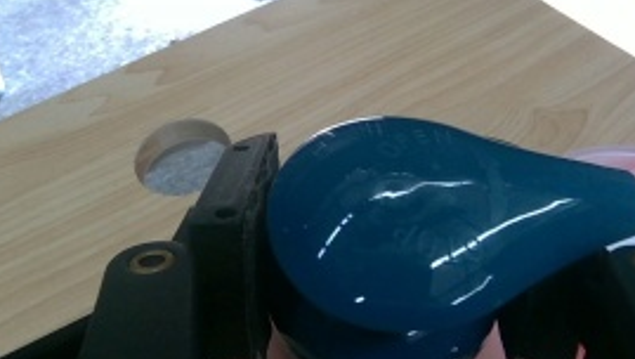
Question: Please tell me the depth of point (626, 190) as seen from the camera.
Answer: 3.0 inches

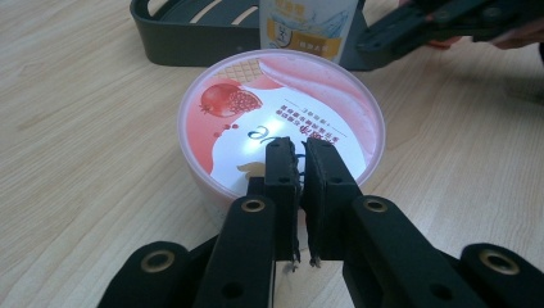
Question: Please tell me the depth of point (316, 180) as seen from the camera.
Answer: 3.3 inches

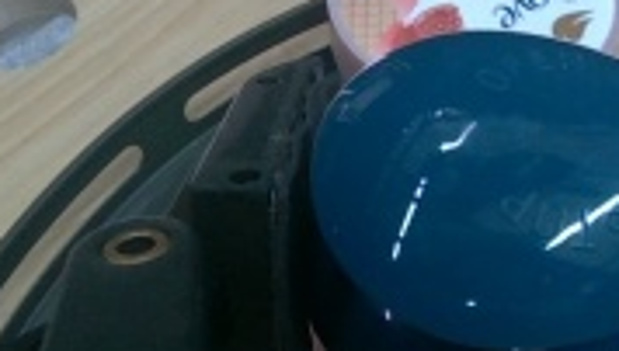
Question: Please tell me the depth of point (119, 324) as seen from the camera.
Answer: 2.6 inches

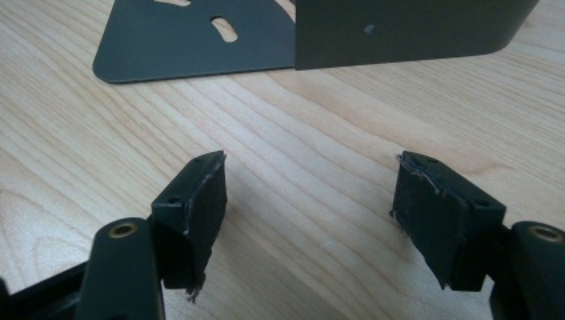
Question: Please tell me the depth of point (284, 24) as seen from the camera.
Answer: 6.2 inches

